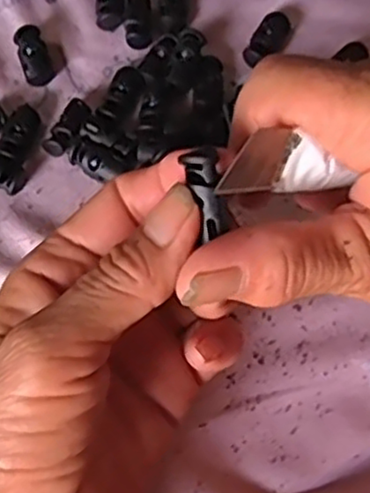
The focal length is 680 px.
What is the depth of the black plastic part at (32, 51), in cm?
32.4
